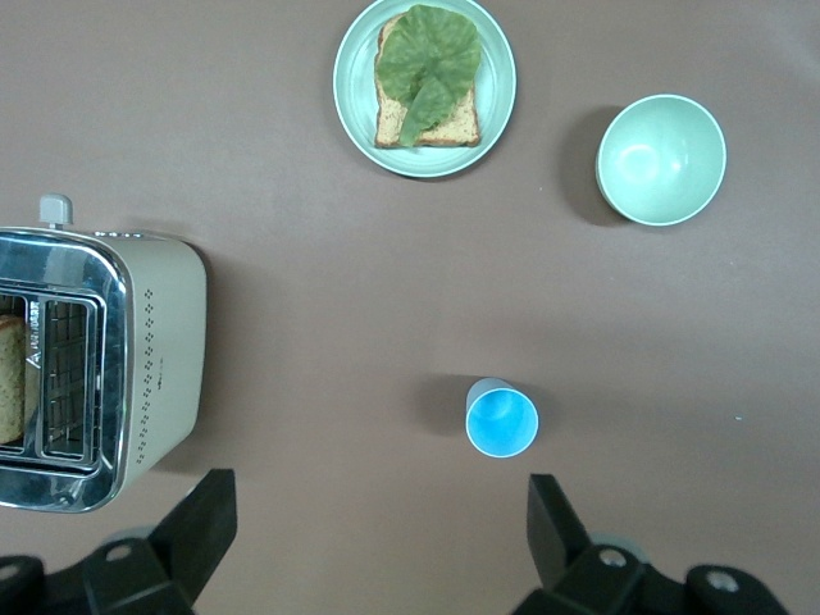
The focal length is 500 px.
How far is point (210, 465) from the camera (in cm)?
62.3
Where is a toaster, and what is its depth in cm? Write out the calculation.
Position in the image: (104, 308)
Edge pixels: (103, 232), (103, 505)
Span in the image = 505 - 232 = 273 px
Actual span ≈ 24.4 cm
Depth = focal length * actual span / span in the image = 500 * 24.4 / 273 = 44.7 cm
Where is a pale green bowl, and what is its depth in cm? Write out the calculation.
Position in the image: (661, 153)
Edge pixels: (661, 95), (661, 224)
Span in the image = 224 - 95 = 129 px
Actual span ≈ 13.5 cm
Depth = focal length * actual span / span in the image = 500 * 13.5 / 129 = 52.3 cm
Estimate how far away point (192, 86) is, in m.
0.563
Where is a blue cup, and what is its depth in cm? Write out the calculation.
Position in the image: (502, 417)
Edge pixels: (502, 381), (502, 456)
Span in the image = 456 - 381 = 75 px
Actual span ≈ 8.2 cm
Depth = focal length * actual span / span in the image = 500 * 8.2 / 75 = 54.7 cm
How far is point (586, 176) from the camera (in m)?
0.576
